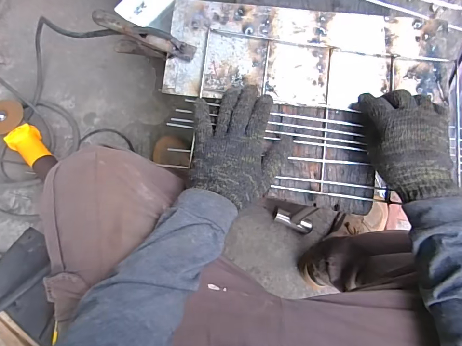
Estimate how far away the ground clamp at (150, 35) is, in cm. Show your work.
Edge pixels: (92, 12), (193, 56)
True size: about 17.7 cm
Size in the image = sqrt((193 - 92)^2 + (56 - 12)^2) = 110 px
Focal length: about 310 px
Distance from the camera = focal length * true size / size in the image = 310 * 17.7 / 110 = 49.9 cm
